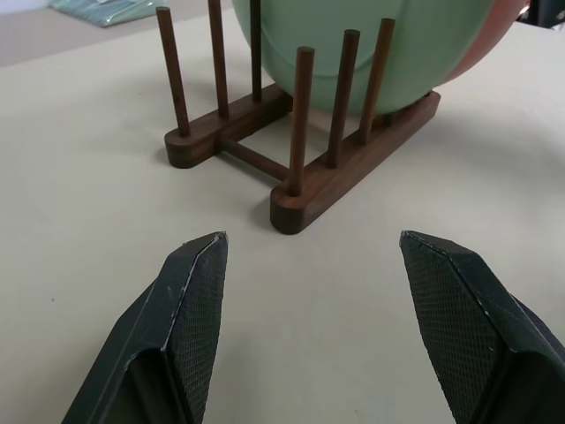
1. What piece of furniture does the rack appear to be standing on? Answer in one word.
Table
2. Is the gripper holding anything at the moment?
No, the gripper's fingers are open and not holding anything.
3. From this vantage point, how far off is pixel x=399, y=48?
20.2 cm
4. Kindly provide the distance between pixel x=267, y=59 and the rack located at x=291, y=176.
12.0 cm
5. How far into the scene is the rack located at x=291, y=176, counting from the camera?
19.1 cm
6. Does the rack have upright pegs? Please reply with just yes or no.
Yes
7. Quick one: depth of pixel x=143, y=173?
23.1 cm
